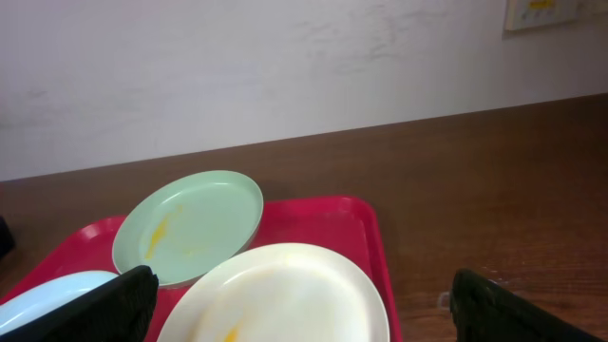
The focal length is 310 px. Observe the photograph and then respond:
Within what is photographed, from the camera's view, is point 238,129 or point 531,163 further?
point 238,129

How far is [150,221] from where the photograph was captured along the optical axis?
1.344 feet

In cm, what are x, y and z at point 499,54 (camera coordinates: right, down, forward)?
(35.1, -20.4, 54.2)

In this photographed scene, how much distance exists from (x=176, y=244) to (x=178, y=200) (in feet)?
0.265

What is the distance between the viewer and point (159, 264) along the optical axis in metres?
0.355

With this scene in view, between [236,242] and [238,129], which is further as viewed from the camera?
[238,129]

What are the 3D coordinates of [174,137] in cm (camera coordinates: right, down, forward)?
(-26.5, -6.8, 64.3)

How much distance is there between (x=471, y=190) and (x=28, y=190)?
32.40 inches

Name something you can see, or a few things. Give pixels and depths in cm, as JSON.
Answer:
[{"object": "red tray", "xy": [366, 237], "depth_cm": 34.6}, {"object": "mint plate", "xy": [190, 223], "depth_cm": 40.4}, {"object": "white plate", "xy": [284, 294], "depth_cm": 29.0}]

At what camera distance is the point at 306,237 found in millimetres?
363

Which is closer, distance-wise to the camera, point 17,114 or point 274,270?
point 274,270

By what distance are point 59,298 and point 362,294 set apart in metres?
0.322

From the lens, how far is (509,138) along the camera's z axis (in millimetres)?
482

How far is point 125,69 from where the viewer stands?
22.75 inches

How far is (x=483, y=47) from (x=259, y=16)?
15.53 inches

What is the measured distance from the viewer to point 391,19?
521 mm

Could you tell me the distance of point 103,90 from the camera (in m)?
0.599

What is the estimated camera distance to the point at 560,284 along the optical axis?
0.258 metres
